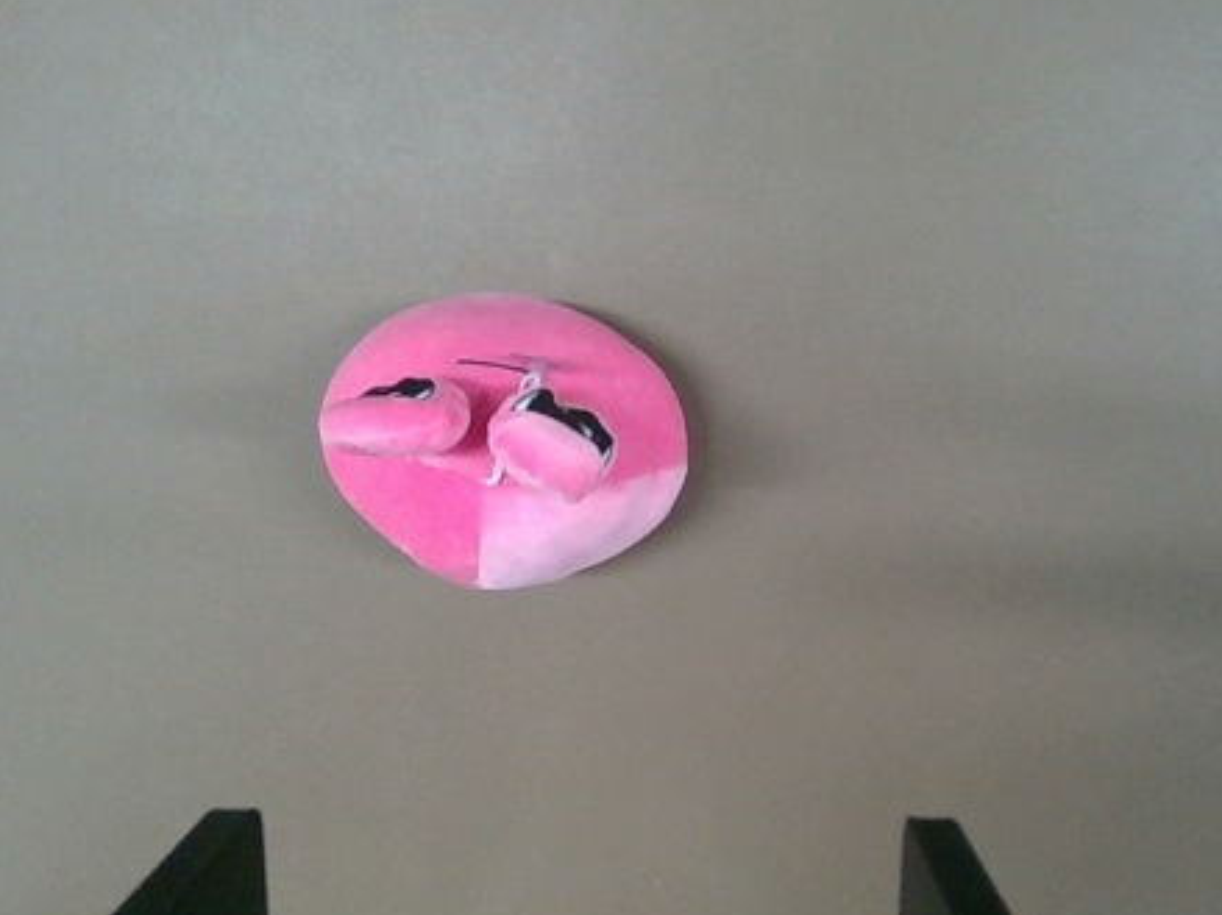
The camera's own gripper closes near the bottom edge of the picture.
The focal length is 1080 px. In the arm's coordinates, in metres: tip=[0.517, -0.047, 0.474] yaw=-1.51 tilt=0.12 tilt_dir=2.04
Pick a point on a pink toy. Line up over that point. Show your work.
Pink toy: pixel (499, 438)
Spot straight below the gripper: (722, 478)
Error right in the picture ≈ -0.083 m
Error up in the picture ≈ 0.042 m
Picture right, in the arm's axes = (cos(yaw), sin(yaw)) = (cos(-1.51), sin(-1.51)) = (0.061, -0.998)
Picture up, in the arm's axes = (-sin(yaw), cos(yaw)) = (0.998, 0.061)
Move = error right × picture right + error up × picture up = -0.083 × (0.061, -0.998) + 0.042 × (0.998, 0.061) = (0.037, 0.085) m
New position = tip + move = (0.517, -0.047) + (0.037, 0.085) = (0.554, 0.038) m
Distance to move = √(0.037² + 0.085²) = 0.093 m
Already lined up (within 0.02 m)? 0.093 ≥ 0.02, so no
